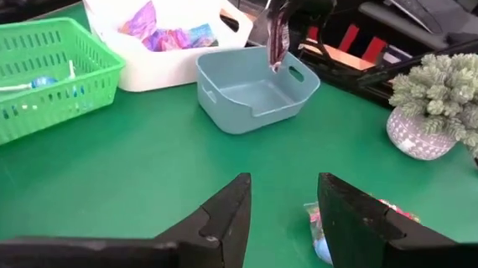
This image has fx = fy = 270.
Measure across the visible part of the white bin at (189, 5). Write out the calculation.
Actual size: about 19.0 cm
Edges: (101, 38), (246, 38)
Apparent size = 246 - 101 = 145 px
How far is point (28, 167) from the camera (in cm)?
23.8
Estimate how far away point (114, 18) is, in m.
0.36
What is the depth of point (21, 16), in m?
0.38
